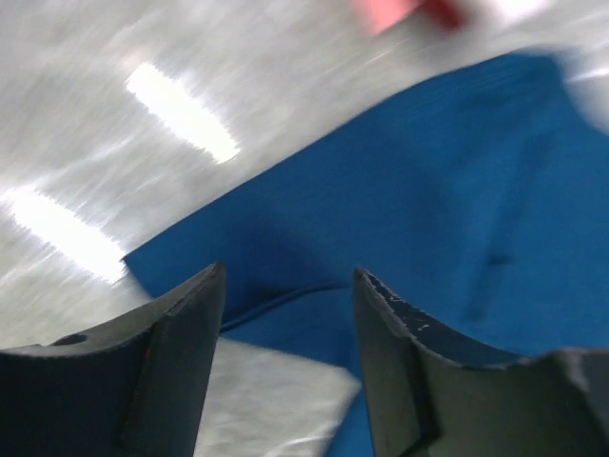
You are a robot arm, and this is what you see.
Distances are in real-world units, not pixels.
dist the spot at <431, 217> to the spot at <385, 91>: 3.6in
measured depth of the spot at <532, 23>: 10.5in
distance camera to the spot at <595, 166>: 12.0in
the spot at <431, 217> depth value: 10.5in
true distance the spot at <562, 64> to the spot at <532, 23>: 1.6in
